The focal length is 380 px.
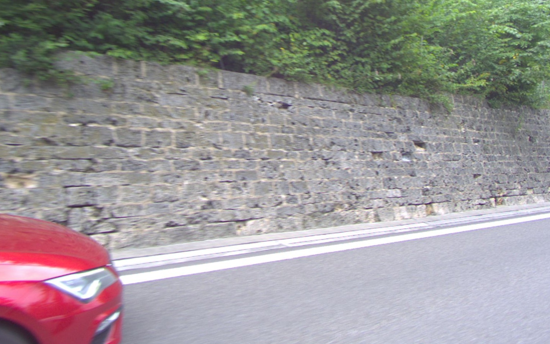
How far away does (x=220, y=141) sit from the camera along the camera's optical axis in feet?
21.1

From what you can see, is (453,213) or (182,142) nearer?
(182,142)

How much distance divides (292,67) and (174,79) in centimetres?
246

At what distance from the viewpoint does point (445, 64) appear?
443 inches

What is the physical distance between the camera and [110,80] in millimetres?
5634

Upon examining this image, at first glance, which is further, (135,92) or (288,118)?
(288,118)

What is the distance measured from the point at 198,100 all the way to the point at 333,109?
3.19m

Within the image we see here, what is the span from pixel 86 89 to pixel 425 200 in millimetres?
7908

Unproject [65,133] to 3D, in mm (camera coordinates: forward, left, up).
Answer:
(5103, 2953, 512)

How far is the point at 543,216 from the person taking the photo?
9.62m

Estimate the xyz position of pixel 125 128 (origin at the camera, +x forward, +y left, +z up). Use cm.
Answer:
(553, 227, 62)

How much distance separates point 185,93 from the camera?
246 inches

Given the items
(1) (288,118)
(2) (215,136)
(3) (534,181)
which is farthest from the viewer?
(3) (534,181)

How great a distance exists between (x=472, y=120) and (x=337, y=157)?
5.90m

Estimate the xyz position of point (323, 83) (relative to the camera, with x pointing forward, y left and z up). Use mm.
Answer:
(8206, -1051, 1862)

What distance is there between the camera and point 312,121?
772 centimetres

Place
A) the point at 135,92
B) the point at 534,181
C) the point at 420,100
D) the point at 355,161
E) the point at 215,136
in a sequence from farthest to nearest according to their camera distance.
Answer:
the point at 534,181
the point at 420,100
the point at 355,161
the point at 215,136
the point at 135,92

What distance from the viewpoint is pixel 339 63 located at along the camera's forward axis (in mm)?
8299

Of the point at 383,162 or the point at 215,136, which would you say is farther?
the point at 383,162

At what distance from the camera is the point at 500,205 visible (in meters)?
10.9

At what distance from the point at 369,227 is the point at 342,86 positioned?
3.04 metres

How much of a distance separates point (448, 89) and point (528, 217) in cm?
402

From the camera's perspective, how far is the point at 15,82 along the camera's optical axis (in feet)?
15.9
